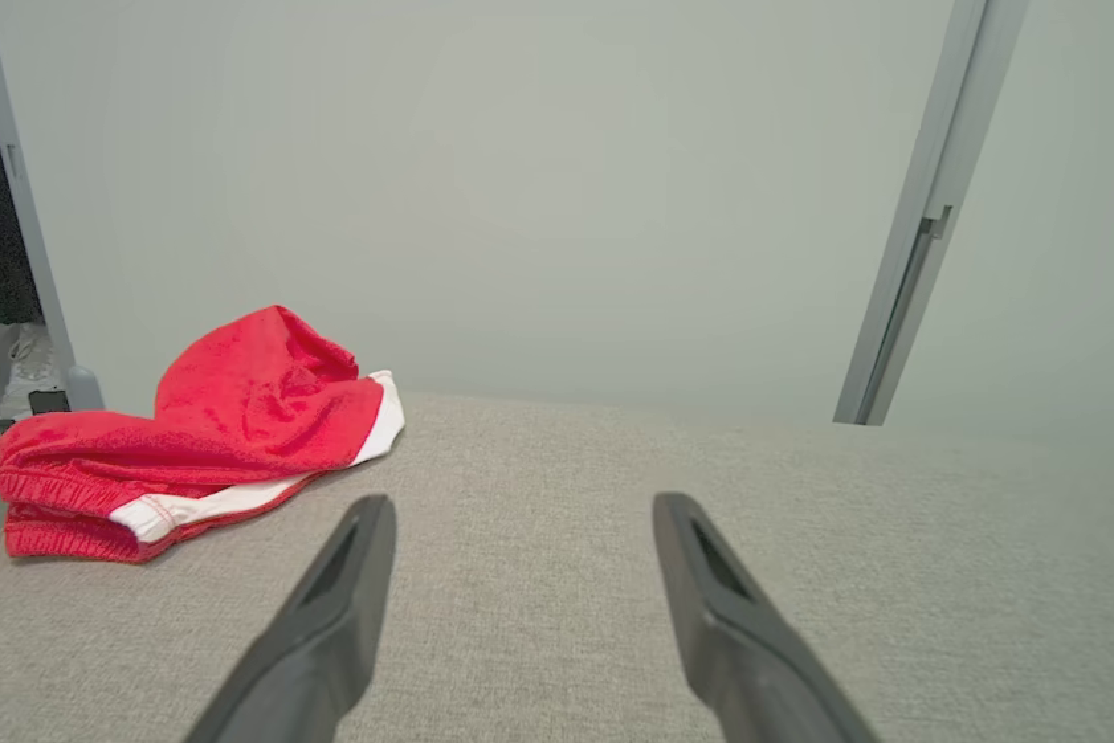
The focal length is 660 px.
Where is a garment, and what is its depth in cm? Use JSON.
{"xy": [118, 481], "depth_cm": 32.1}
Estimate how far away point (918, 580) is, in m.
0.31
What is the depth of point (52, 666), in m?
0.25
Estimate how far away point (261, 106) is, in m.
0.65
